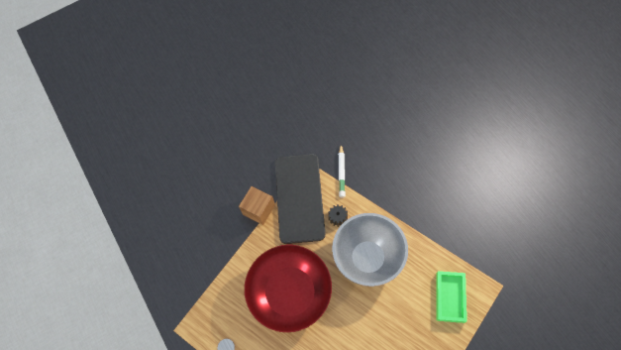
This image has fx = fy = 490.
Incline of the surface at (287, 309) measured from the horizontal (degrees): 0
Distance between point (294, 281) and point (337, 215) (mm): 123
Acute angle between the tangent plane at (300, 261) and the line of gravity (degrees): 53
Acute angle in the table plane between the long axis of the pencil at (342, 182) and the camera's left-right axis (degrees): 90
